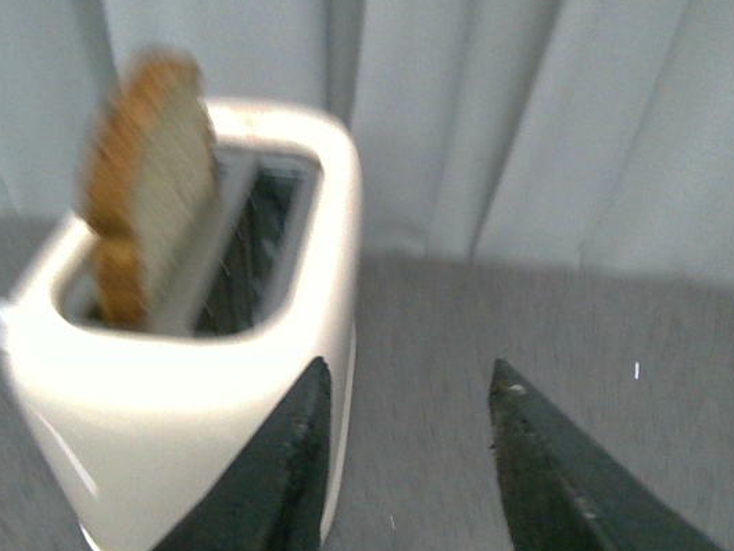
How far is the white toaster at 188,410 from where the picture was taken? Reply in plain English.

18 centimetres.

Is the surface at 143,480 or is the surface at 219,164 the farther one from the camera? Reply in plain English.

The more distant is the surface at 219,164.

How far is the surface at 518,529 from where the picture was taken? Reply in plain English.

9 centimetres or so.

Camera distance of the surface at 99,475? Reply in plain English.

That's 21 centimetres.

How far off is the surface at 469,74 from whoever took this picture? Reply in plain English.

The surface at 469,74 sits about 40 centimetres away.

